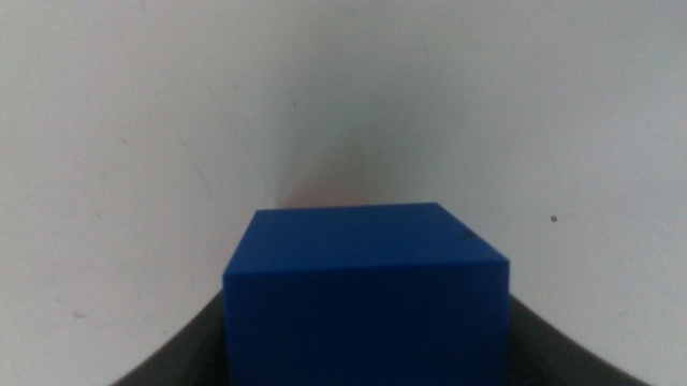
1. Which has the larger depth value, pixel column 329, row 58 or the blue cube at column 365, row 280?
pixel column 329, row 58
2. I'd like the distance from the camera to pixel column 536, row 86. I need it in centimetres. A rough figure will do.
26
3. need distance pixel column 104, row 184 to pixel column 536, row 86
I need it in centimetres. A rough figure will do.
22
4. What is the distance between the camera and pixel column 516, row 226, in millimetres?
260
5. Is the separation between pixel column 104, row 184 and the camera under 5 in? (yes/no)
no
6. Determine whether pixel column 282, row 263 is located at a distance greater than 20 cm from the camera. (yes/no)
no
